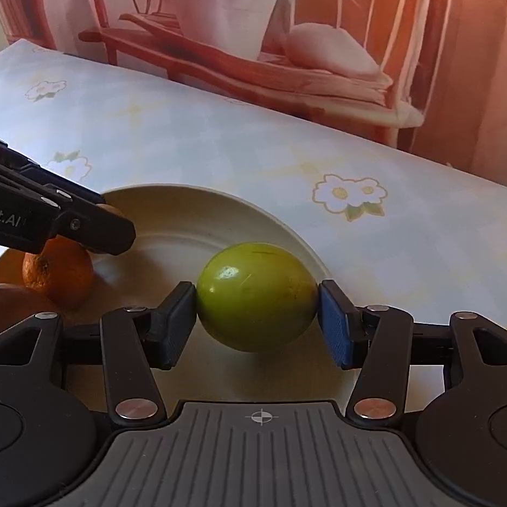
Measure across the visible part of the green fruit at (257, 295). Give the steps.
Real size ≈ 3.8 cm
Edges: (257, 242), (257, 352)
Apparent size = 352 − 242 = 110 px
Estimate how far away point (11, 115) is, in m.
0.331
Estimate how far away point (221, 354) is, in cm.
17.4
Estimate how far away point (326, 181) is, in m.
0.253
